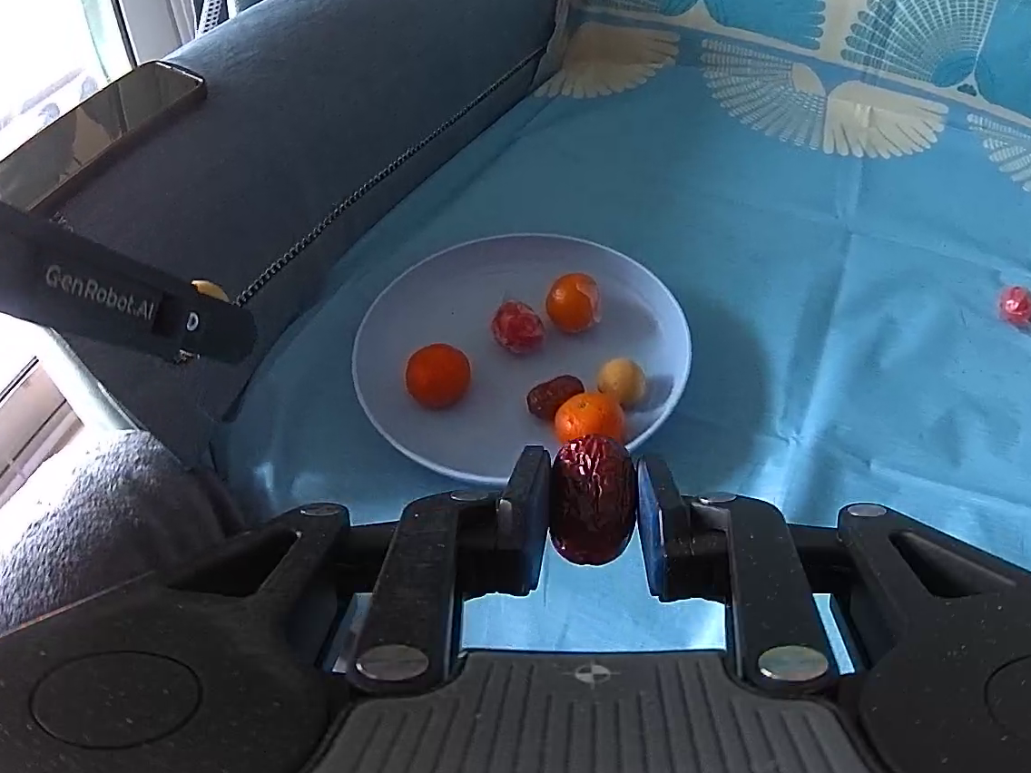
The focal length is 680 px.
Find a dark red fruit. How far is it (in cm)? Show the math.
Location: (593, 474)
Opposite edges: (593, 435), (593, 564)
Apparent span = 564 - 435 = 129 px
Physical span ≈ 2.5 cm
Depth = focal length × physical span / apparent span = 680 × 2.5 / 129 = 13.2 cm
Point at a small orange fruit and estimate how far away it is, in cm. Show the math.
Location: (573, 302)
Opposite edges: (573, 273), (573, 333)
Apparent span = 333 - 273 = 60 px
Physical span ≈ 3.7 cm
Depth = focal length × physical span / apparent span = 680 × 3.7 / 60 = 41.9 cm
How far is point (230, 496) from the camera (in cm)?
34.0
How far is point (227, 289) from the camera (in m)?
0.379
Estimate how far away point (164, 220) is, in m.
0.336
